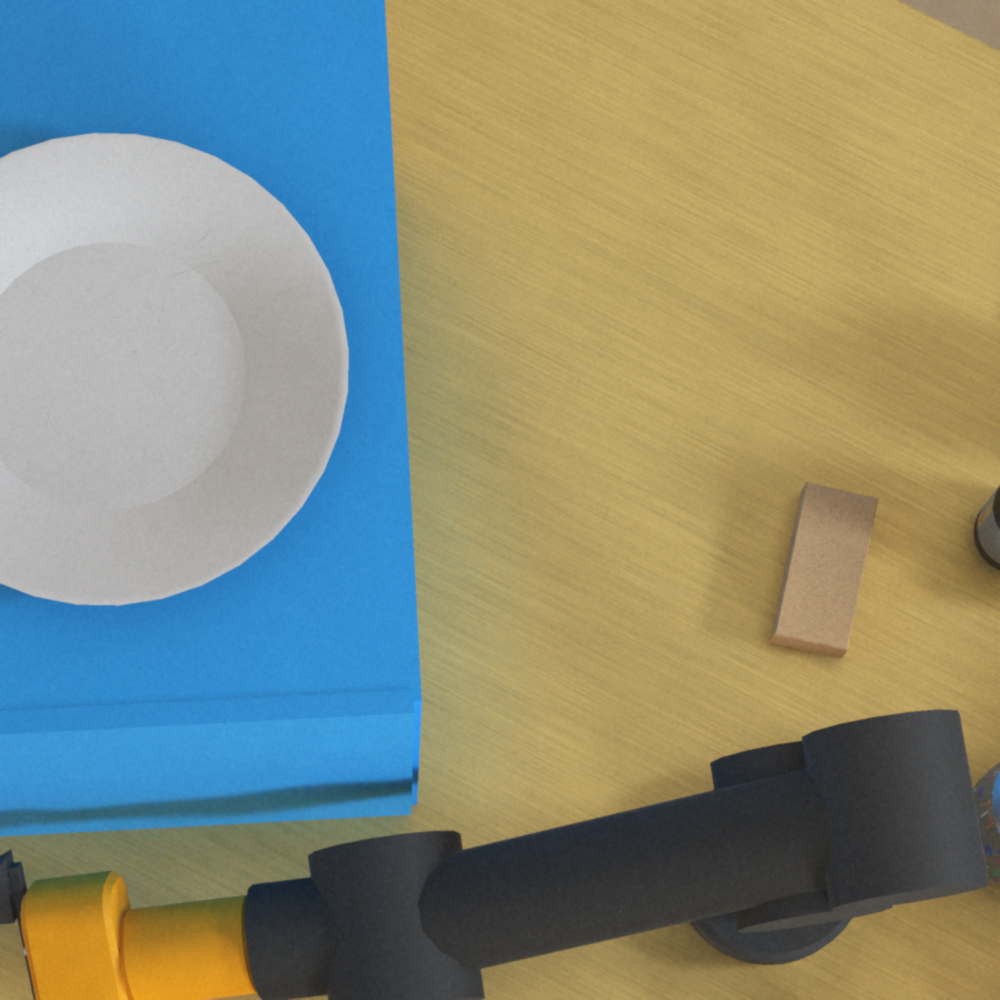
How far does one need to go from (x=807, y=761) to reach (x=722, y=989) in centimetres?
25.2

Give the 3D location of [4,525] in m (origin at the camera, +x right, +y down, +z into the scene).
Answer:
(-0.215, 0.011, 1.671)

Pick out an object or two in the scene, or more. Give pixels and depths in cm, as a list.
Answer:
- plate (154, 368): 169.4 cm

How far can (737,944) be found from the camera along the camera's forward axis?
6.600 ft

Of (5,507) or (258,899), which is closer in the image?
(5,507)

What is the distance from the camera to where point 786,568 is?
207.0 cm

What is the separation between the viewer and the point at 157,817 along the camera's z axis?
200.3 centimetres

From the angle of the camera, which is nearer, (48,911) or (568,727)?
(48,911)

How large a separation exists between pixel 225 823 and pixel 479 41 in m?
0.46

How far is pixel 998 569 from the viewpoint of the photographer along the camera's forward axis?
208.8cm

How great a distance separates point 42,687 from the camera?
167.0cm

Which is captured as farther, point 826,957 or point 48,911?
point 826,957

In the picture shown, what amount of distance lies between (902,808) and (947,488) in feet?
1.13

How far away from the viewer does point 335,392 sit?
5.506 ft

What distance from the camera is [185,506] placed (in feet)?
5.51

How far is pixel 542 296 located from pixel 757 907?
1.368 ft

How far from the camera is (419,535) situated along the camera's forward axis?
208.5 cm

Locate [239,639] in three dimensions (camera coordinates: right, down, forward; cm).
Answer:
(-11.3, 6.1, 167.6)
